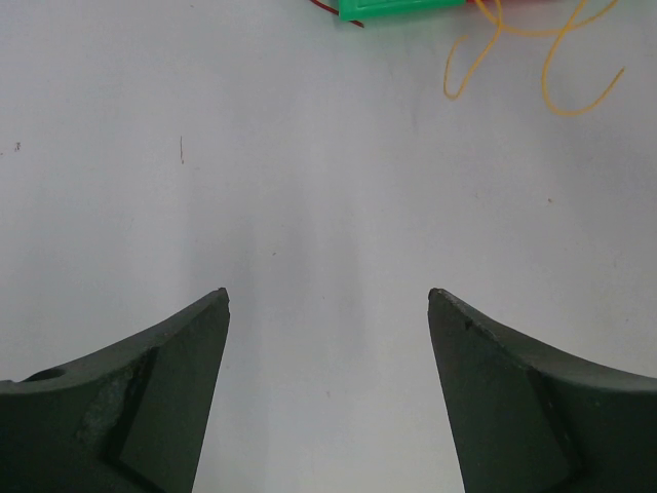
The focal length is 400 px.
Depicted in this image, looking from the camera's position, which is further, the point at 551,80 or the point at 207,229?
the point at 551,80

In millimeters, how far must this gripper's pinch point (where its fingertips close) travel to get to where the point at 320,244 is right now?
200

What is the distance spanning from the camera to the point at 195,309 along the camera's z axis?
0.121 meters

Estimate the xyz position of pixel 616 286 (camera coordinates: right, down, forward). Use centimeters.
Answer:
(25.7, 3.3, 35.9)

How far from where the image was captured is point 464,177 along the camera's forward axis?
367 mm

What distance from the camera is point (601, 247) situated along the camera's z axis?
1.196 ft

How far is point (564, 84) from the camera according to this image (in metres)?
0.391

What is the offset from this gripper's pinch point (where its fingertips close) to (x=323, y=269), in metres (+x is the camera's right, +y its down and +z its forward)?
(-0.005, -0.001, 0.195)

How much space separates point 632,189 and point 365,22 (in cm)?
30.1

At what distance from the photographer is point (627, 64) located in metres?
0.399

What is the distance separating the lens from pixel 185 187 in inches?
13.69

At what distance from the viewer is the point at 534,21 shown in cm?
40.1

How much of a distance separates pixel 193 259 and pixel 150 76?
0.175 metres

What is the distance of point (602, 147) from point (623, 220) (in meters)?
0.073

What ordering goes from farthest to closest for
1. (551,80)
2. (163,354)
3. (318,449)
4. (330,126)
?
(551,80) → (330,126) → (318,449) → (163,354)

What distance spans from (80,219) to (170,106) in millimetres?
126

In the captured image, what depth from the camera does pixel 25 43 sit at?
1.180 feet

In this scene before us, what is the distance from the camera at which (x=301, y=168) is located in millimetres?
358

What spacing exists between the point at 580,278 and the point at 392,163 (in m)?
0.198

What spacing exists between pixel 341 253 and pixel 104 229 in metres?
0.202

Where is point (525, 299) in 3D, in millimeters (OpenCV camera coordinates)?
(170, 44, 352)

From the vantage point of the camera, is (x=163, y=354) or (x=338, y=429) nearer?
(x=163, y=354)

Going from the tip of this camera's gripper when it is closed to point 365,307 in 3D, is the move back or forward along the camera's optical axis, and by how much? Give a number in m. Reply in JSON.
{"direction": "forward", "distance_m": 0.192}

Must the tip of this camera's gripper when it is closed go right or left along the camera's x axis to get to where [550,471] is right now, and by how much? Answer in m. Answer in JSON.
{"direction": "right", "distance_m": 0.041}

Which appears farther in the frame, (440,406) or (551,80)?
(551,80)

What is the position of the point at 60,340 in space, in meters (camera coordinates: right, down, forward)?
(-0.218, 0.073, 0.318)

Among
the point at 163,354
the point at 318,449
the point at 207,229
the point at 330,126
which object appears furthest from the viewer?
the point at 330,126
